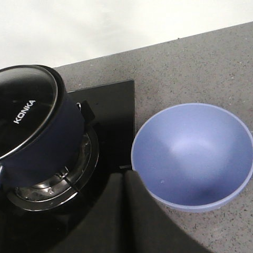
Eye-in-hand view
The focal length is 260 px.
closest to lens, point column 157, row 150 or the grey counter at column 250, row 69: point column 157, row 150
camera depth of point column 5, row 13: 0.524 metres
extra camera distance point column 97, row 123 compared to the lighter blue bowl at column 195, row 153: 0.101 metres
